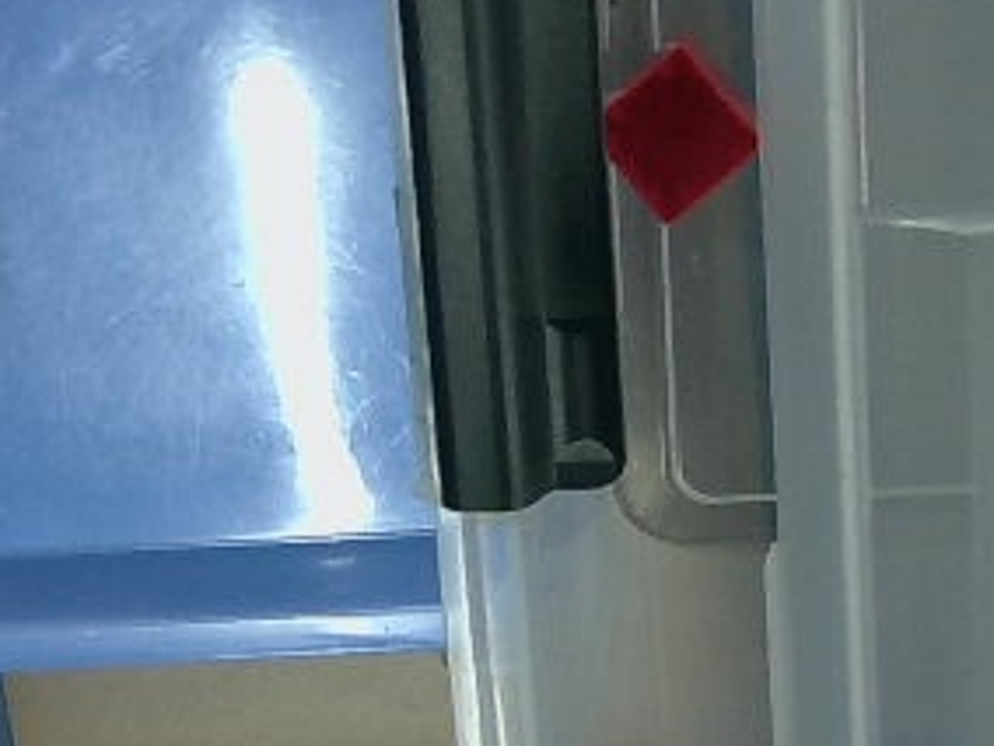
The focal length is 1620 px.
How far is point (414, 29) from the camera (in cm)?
26.1
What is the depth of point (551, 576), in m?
0.292
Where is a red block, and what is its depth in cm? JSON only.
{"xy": [680, 127], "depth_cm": 37.8}
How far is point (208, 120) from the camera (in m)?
0.439
